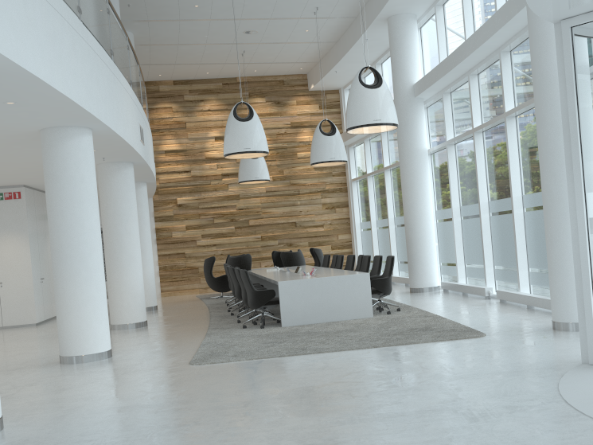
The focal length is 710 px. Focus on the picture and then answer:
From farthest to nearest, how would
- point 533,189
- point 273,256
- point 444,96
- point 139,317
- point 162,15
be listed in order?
point 273,256 > point 162,15 > point 444,96 > point 139,317 > point 533,189

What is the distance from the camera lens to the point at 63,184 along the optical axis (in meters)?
9.39

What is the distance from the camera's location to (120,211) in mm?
13241

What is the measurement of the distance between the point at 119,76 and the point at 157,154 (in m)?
11.4

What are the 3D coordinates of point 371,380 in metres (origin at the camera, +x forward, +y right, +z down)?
(6.45, 0.69, 1.46)

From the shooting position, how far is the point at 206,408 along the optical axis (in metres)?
5.95

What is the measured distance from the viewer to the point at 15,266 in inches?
619

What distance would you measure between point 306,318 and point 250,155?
3963 mm

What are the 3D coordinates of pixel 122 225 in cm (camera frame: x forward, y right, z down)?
(1324, -320, 6)

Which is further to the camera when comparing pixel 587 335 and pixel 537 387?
pixel 587 335

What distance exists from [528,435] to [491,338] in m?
3.99

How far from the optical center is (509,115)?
37.9 feet

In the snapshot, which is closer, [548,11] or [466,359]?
[548,11]

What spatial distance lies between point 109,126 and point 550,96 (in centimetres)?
573

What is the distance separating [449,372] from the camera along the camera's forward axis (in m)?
6.50

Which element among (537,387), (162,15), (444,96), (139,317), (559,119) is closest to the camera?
(537,387)

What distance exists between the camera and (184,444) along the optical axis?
4.90 metres

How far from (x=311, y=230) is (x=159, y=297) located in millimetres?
5192

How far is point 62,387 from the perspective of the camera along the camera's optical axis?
25.1 ft

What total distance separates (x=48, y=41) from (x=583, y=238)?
5533 mm

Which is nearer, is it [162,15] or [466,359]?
[466,359]

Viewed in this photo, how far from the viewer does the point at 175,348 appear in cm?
995

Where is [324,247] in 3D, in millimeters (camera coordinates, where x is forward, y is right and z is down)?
(22687, 899, 797)
